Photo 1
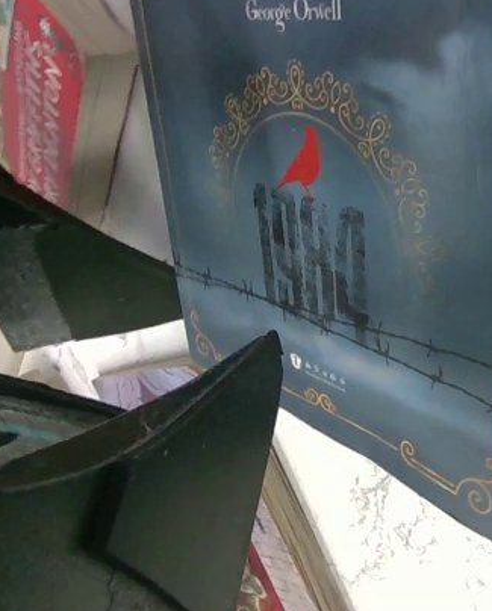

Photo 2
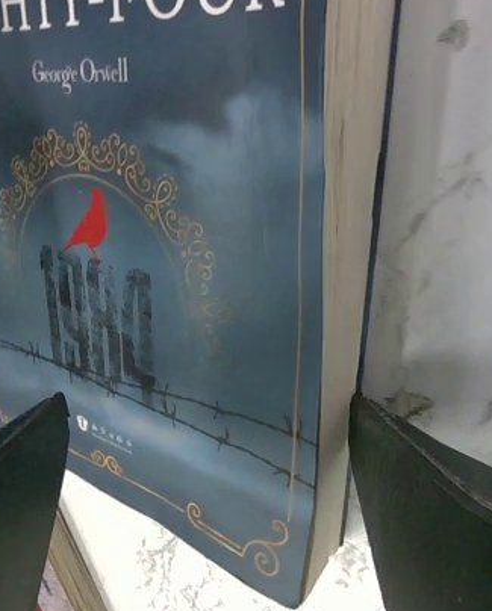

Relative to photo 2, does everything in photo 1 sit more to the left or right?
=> Right
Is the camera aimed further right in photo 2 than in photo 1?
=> Yes
